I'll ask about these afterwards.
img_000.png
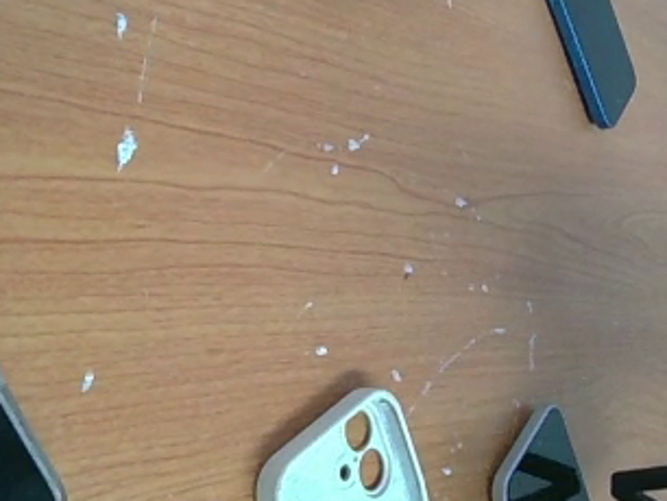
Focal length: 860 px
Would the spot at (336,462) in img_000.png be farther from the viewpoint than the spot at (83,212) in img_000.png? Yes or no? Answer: Yes.
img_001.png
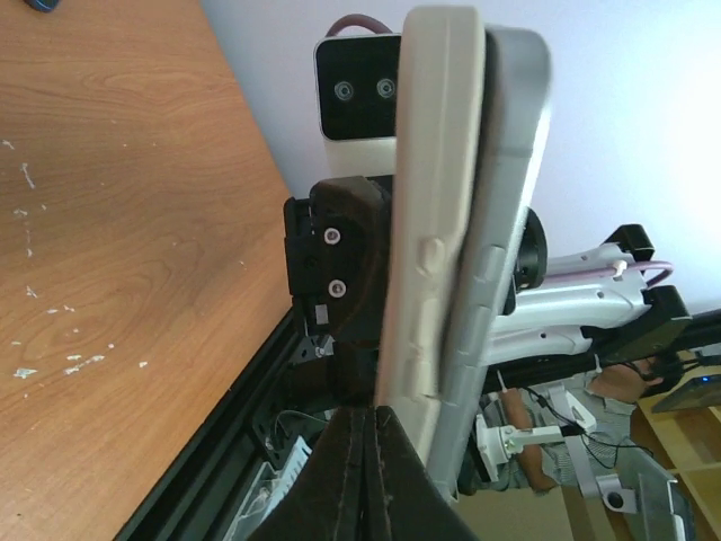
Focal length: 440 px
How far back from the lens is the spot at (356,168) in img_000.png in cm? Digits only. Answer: 34.7
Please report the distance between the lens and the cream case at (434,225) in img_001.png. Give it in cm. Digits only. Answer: 9.2
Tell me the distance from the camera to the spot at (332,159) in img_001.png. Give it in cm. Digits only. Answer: 20.0
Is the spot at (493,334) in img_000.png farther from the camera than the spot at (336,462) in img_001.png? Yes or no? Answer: Yes.
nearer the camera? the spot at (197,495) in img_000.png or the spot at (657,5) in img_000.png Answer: spot at (197,495) in img_000.png
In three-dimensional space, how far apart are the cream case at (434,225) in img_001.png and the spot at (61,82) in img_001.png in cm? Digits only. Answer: 41.8
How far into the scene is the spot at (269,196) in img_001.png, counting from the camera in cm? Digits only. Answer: 66.5
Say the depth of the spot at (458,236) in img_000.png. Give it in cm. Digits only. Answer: 40.3
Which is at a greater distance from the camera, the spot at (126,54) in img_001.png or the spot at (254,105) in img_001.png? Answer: spot at (254,105) in img_001.png
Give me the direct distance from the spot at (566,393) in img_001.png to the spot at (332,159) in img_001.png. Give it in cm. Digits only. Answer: 73.7
